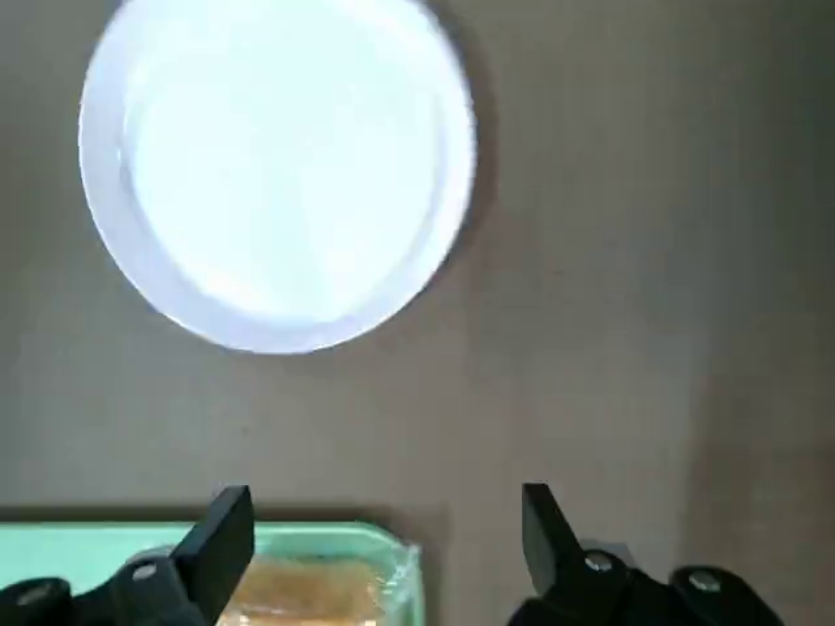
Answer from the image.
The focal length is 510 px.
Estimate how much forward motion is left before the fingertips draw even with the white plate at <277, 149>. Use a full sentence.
Moving straight along its axis, the tool tip reaches the level of the white plate at <277, 149> after 0.107 m.
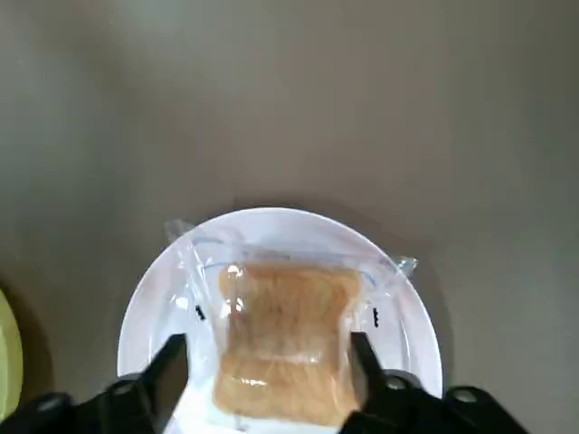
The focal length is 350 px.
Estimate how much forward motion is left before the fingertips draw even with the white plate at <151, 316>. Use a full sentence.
Moving straight along its axis, the tool tip reaches the level of the white plate at <151, 316> after 0.062 m.
